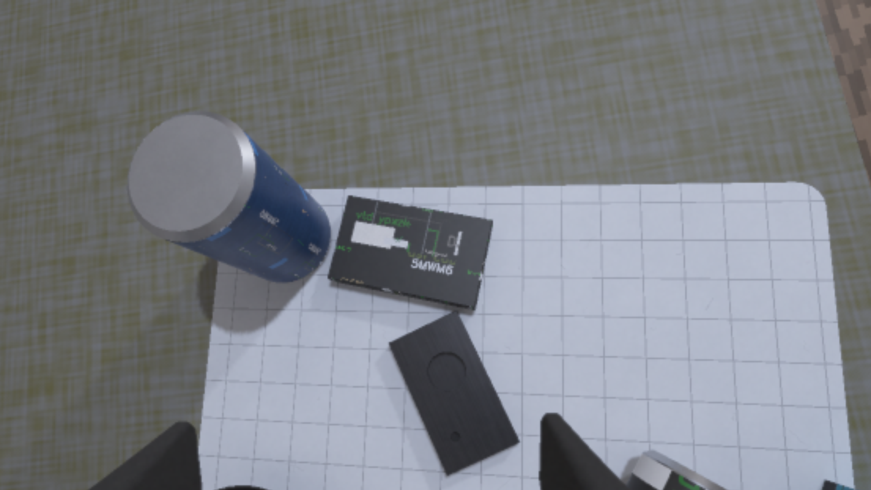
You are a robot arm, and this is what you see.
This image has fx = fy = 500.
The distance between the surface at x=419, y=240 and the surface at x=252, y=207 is 4.7 in.
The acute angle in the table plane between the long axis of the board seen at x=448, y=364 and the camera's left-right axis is 65°.
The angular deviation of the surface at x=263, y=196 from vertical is 0°.
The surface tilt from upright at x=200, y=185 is 90°.
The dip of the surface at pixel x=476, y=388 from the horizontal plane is 0°.
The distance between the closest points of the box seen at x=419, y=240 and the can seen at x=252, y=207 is 0.3 in.
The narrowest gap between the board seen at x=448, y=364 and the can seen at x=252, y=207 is 2.9 in.
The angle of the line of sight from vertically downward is 15°.
